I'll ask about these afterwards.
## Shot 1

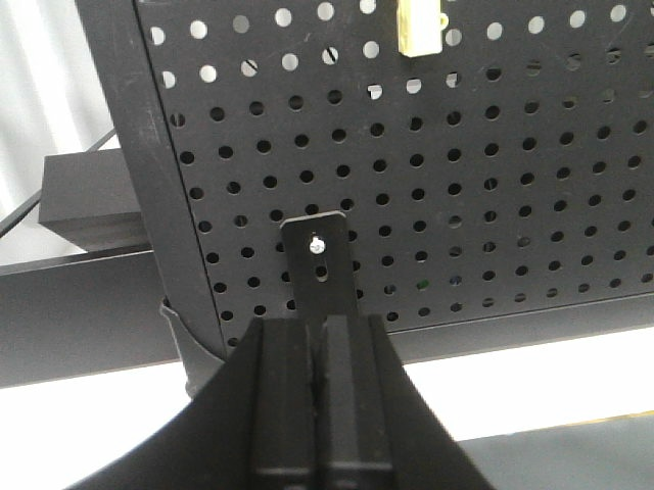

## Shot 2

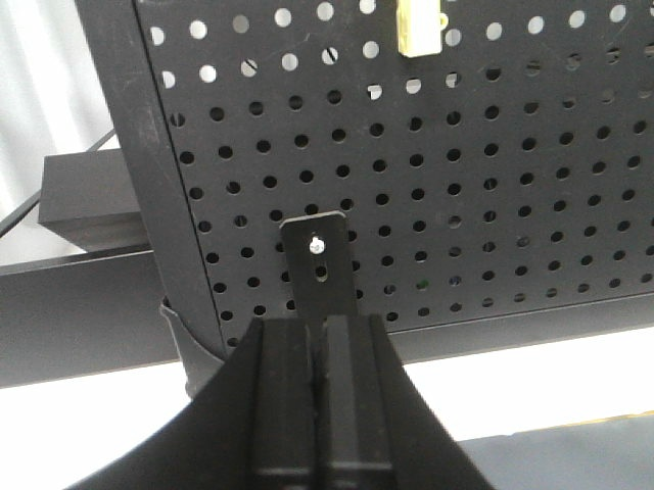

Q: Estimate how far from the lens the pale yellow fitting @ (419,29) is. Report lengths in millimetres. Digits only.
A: 175
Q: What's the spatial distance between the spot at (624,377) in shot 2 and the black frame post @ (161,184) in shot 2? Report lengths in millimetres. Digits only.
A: 239
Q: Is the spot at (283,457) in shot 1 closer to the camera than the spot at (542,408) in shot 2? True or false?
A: True
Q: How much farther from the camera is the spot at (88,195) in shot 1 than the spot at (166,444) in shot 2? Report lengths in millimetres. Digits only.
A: 196
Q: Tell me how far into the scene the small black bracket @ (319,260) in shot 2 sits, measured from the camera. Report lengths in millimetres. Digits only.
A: 229
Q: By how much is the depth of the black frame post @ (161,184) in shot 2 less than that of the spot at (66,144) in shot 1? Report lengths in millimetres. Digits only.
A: 714
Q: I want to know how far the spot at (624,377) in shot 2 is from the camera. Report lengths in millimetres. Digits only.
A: 250
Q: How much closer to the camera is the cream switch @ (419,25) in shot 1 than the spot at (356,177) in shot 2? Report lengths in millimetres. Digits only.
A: 41
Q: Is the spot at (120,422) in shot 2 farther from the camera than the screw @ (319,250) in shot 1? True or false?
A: True
